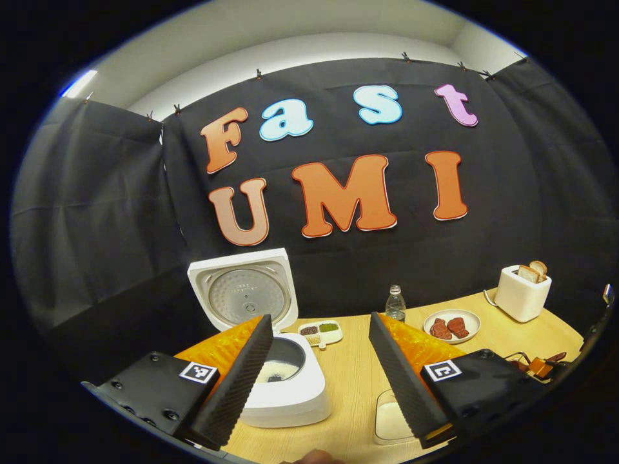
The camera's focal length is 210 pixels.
Question: Tell me the depth offset from the wooden table at column 354, row 386 to pixel column 427, row 194. Roughly is fine.
Answer: 26 centimeters

Question: Tell me the depth offset from pixel column 376, row 343 to the rice cooker at column 280, row 386. Roughly is fine.
Answer: 16 centimeters

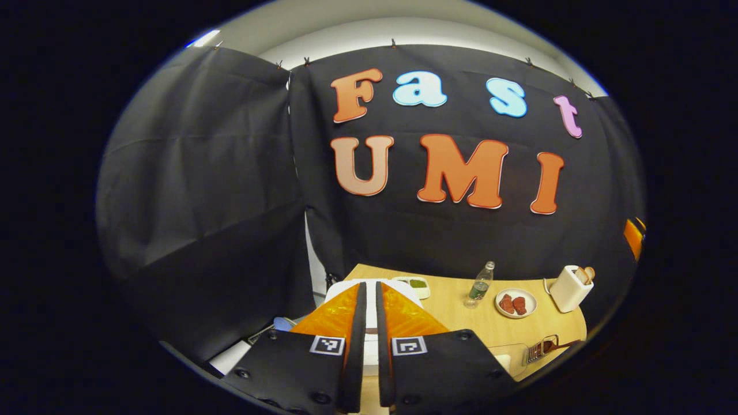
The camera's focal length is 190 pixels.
Question: Tell me the depth offset from pixel column 238, row 132 to pixel column 275, row 247. Roughly is fine.
Answer: 26 centimeters

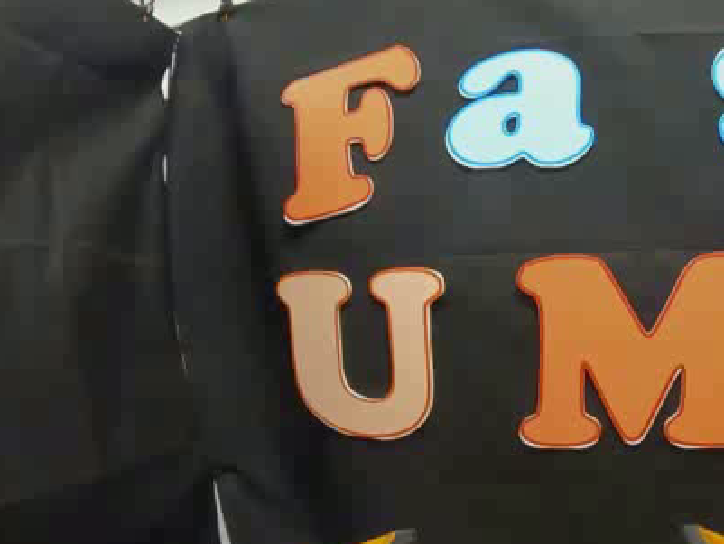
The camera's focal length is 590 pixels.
Question: Tell me the depth offset from pixel column 452, row 187 to pixel column 134, row 168. Roughly is fine.
Answer: 24 centimeters

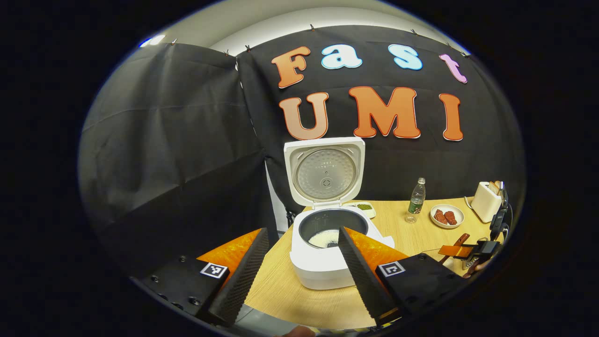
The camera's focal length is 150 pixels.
Question: Tell me the depth offset from the dark inner pot at column 327, row 234 to pixel column 254, row 84. Roughly is fine.
Answer: 41 centimeters

